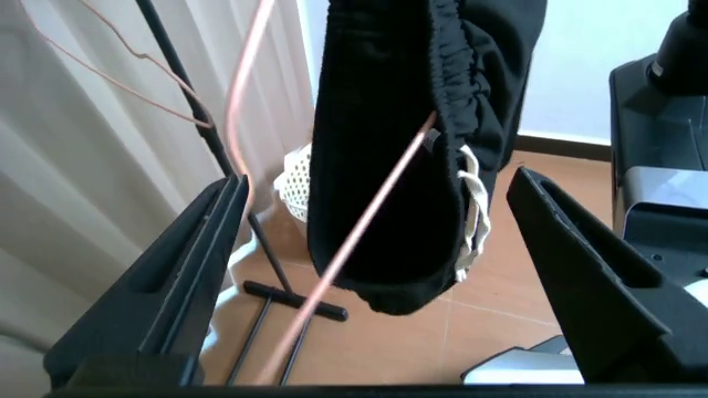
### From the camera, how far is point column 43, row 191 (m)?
Seen from the camera, point column 43, row 191 lies at a depth of 0.68 metres.

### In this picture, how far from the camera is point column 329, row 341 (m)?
From the viewpoint of this photo, point column 329, row 341 is 1.21 metres away.

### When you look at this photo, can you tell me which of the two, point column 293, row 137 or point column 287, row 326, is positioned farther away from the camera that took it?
Ranking point column 293, row 137 and point column 287, row 326 by depth, the farther comes out as point column 293, row 137.

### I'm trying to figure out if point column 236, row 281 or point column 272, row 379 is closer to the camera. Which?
Between point column 236, row 281 and point column 272, row 379, the lens is nearest to point column 272, row 379.

